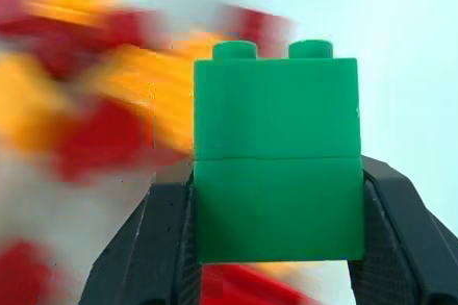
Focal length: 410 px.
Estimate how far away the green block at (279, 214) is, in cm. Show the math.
Actual size ~ 1.9 cm
Edges: (278, 160), (280, 260)
Apparent size = sqrt((280 - 278)**2 + (260 - 160)**2) = 100 px
Depth = focal length * actual size / apparent size = 410 * 1.9 / 100 = 7.8 cm
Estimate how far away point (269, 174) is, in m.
0.080
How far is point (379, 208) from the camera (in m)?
0.072
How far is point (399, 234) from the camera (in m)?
0.065
